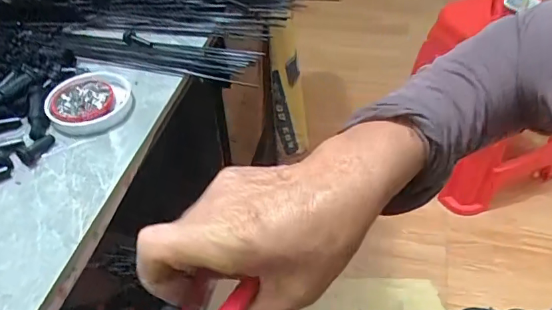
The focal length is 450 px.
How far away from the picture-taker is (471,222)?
139.8 cm

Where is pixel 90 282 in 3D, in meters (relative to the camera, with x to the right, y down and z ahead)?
(-0.492, 0.339, 1.190)

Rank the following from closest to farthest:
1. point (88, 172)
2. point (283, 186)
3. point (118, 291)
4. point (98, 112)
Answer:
point (283, 186) < point (88, 172) < point (98, 112) < point (118, 291)

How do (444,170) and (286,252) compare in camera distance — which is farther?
(444,170)

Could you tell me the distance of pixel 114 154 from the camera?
45.3 cm

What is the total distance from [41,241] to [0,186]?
91 mm

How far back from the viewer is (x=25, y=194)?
1.388 feet

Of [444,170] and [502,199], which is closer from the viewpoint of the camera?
[444,170]

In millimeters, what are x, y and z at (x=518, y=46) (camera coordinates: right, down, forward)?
(167, -75, 316)

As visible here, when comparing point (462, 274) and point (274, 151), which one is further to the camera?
point (274, 151)

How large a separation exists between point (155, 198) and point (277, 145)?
50.9cm

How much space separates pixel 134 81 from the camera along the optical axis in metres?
0.54

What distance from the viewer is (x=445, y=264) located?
1253 millimetres

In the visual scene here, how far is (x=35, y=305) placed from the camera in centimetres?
34.0

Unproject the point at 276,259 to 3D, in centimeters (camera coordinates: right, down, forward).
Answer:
(0.0, 5.2, 22.2)

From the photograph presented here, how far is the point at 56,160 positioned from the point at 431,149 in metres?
0.36

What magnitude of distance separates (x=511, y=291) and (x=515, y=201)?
36.2cm

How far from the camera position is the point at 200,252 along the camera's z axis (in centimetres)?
21.3

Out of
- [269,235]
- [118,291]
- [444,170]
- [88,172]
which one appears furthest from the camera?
[118,291]

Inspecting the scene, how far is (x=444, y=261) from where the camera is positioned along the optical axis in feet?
4.14

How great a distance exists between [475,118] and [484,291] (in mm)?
1055

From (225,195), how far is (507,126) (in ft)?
0.72

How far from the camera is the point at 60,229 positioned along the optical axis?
0.39 metres
